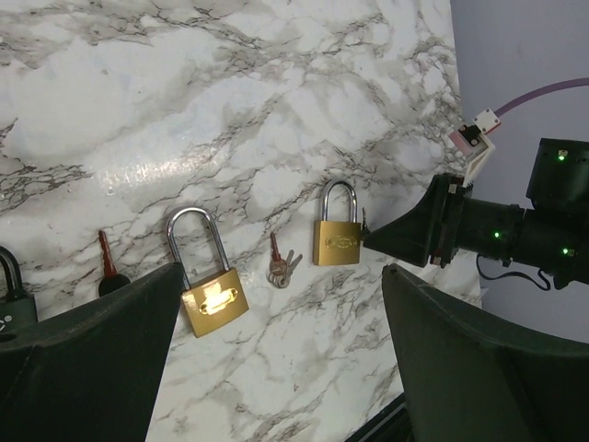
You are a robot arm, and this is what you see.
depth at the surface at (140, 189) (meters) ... 0.301
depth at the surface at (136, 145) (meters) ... 0.298
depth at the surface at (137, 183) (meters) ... 0.300
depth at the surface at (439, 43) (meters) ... 0.548
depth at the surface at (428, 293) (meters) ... 0.106
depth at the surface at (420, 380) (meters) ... 0.105
